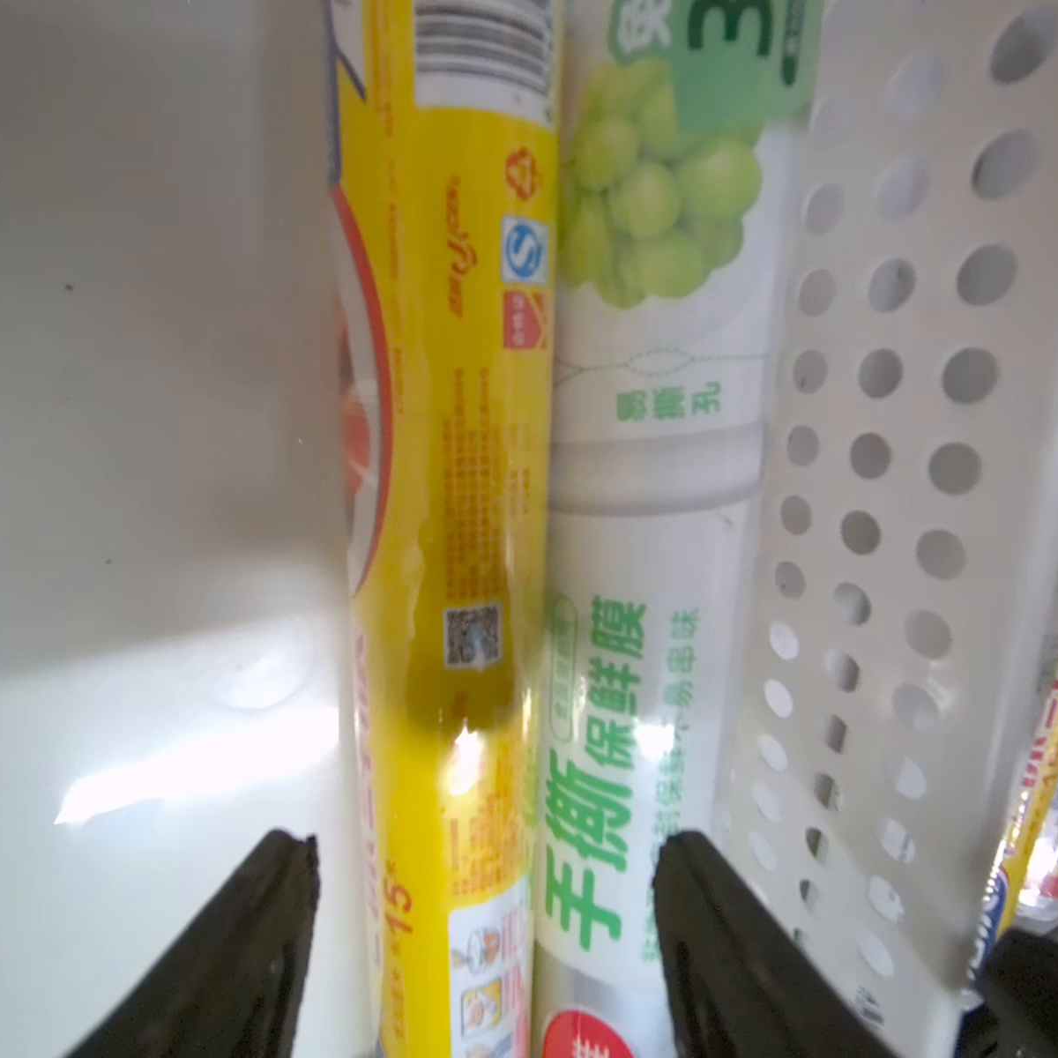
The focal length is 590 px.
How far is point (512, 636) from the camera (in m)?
0.111
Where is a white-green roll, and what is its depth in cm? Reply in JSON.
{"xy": [649, 439], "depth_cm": 11.1}
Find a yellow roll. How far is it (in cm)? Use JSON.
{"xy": [450, 459], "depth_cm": 9.8}
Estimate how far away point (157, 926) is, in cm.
14.0
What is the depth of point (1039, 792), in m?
0.213
